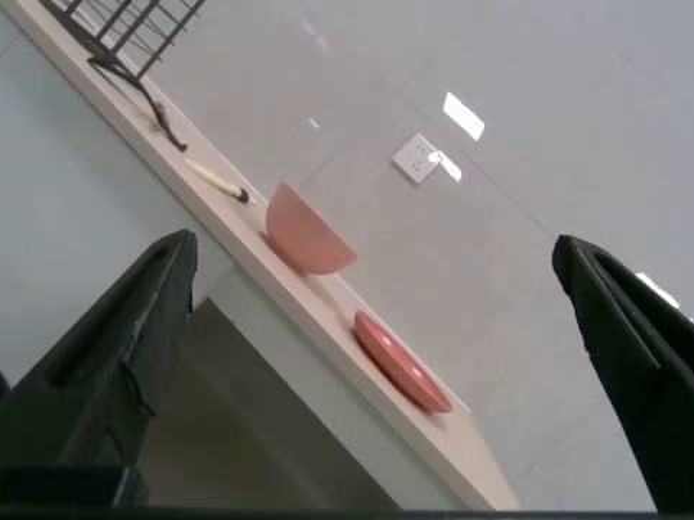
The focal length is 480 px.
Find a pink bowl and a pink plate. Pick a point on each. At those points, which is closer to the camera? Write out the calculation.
Pink bowl: pixel (308, 244), depth ≈ 59.2 cm
Pink plate: pixel (398, 366), depth ≈ 52.9 cm
Comparison: 52.9 < 59.2
Answer: pink plate
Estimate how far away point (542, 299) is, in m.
1.015
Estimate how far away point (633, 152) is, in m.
1.017
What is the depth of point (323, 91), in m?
1.118
